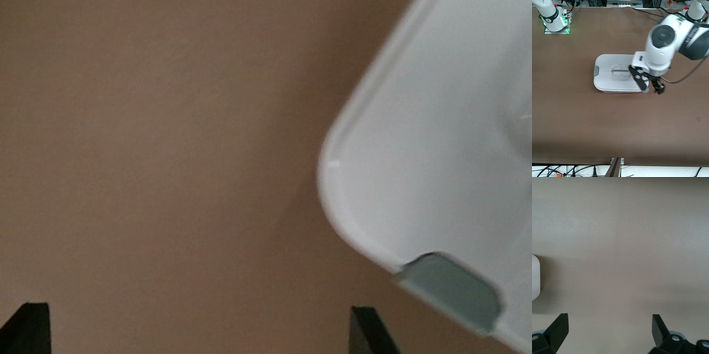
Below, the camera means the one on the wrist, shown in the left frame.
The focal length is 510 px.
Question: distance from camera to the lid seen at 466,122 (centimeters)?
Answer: 30.1 cm

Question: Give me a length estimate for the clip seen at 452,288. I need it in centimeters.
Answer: 6.4 cm

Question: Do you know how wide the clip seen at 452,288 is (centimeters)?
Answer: 3.2 cm

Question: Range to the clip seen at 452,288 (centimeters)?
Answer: 31.4 cm

